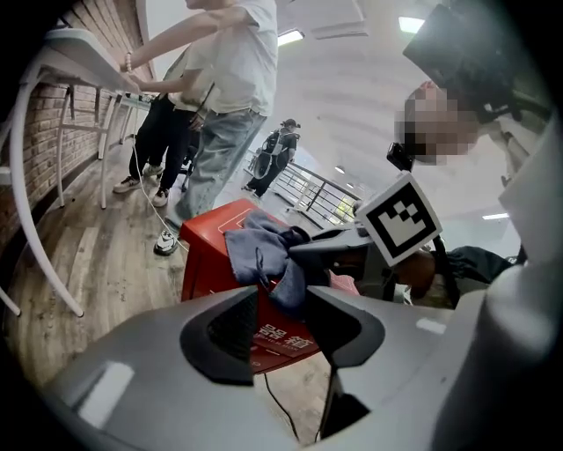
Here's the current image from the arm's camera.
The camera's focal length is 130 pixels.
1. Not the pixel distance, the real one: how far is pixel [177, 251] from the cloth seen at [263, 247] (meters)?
0.777 meters
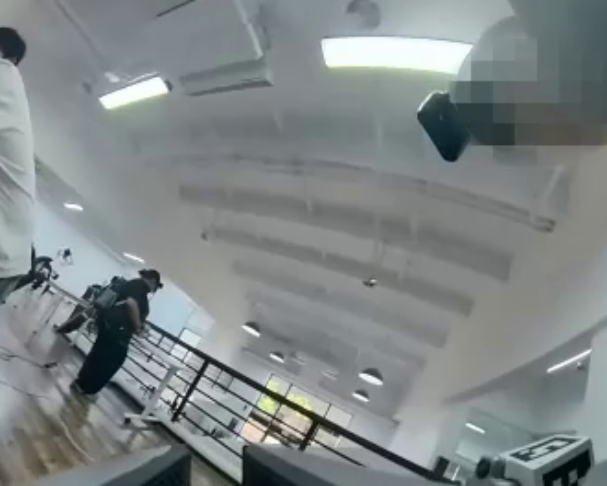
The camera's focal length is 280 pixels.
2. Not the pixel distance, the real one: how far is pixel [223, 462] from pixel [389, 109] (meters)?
3.817 meters
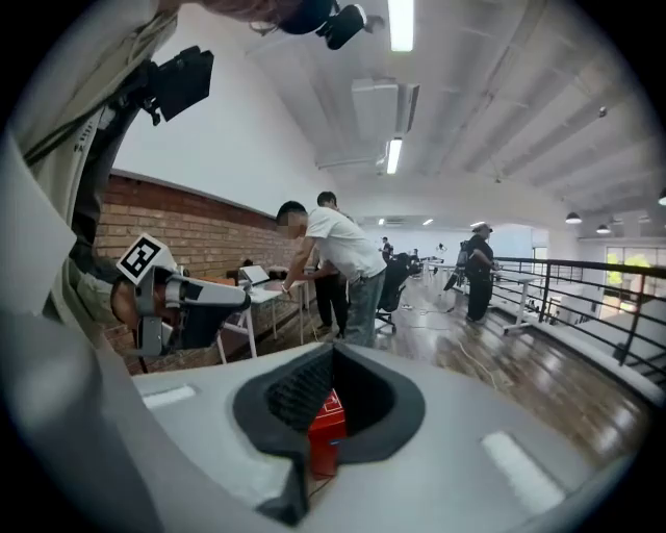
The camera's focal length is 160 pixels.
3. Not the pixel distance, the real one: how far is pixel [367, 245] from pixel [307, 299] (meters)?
2.035 meters
